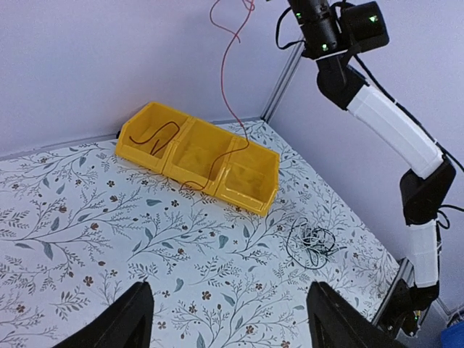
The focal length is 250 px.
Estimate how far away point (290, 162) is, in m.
0.766
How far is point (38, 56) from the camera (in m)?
0.346
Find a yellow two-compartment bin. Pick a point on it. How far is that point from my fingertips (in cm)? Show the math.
Where the fingertips would meet: pixel (230, 295), depth: about 9.4 cm
Yellow two-compartment bin: pixel (243, 177), depth: about 63.3 cm
Forward = object depth - fingertip depth = 63.3 - 9.4 = 53.9 cm
Right of the fingertips: about 3.6 cm
Down from the fingertips: about -3.5 cm
Total distance = sqrt(forward^2 + right^2 + down^2) = sqrt(53.9^2 + 3.6^2 + (-3.5)^2) = 54.1 cm
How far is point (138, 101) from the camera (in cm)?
58.3
